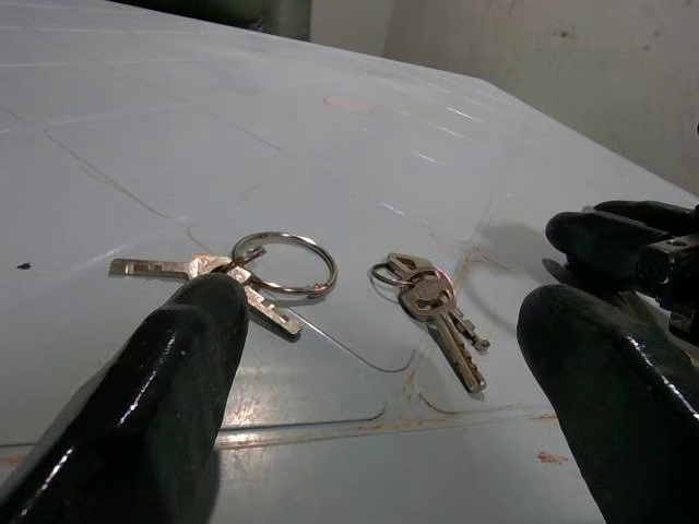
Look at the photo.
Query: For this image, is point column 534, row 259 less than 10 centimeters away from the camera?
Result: No.
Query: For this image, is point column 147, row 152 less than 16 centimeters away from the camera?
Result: No.
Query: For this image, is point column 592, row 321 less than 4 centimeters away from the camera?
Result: No.
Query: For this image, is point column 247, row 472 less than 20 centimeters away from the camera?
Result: Yes.
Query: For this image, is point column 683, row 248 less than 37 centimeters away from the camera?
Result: Yes.
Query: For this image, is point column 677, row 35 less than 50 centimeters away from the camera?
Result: No.
